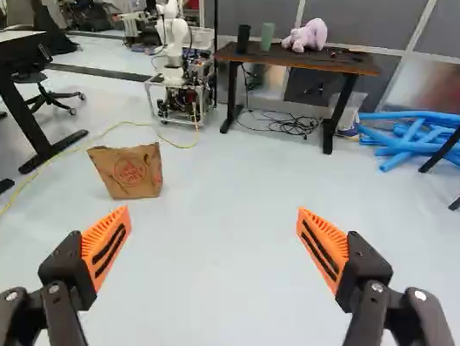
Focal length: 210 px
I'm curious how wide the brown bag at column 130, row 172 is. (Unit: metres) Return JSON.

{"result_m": 0.347}

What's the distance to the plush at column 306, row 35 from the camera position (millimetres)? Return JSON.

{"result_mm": 1488}

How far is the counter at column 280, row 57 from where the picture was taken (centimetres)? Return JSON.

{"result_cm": 143.2}

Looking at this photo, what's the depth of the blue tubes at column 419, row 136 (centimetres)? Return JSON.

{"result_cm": 155.3}

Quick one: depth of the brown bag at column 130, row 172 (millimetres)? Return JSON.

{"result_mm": 1222}

